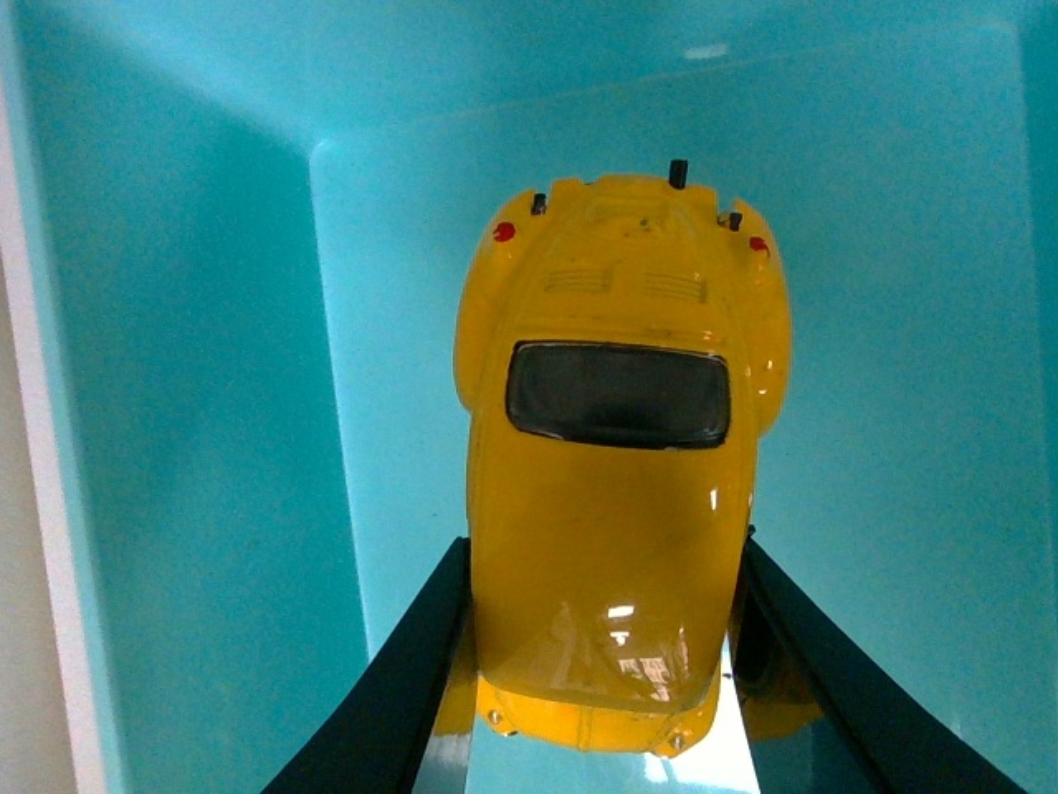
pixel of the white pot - not in frame
the toy distance from lens - 3.1 inches
